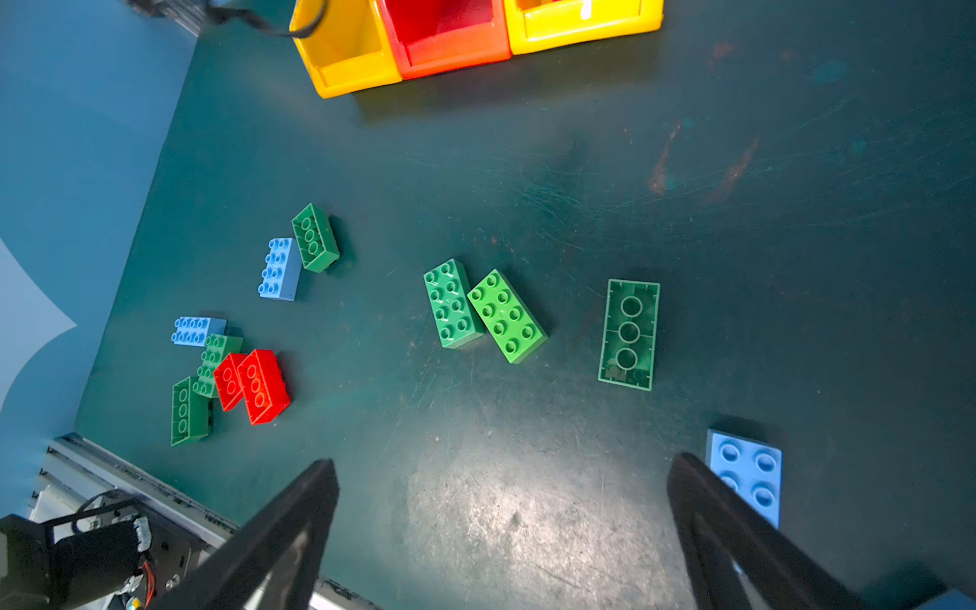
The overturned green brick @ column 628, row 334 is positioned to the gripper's right.
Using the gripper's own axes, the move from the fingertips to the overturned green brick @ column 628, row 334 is 93 millimetres to the right, 41 millimetres down and 123 millimetres forward.
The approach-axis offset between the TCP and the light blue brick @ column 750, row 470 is 61 millimetres.
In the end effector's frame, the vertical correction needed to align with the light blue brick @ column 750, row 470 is 83 millimetres down.
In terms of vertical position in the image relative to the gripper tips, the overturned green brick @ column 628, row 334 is further up.
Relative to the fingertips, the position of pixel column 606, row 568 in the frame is lower.
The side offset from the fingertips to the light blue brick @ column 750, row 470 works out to 145 millimetres to the right.
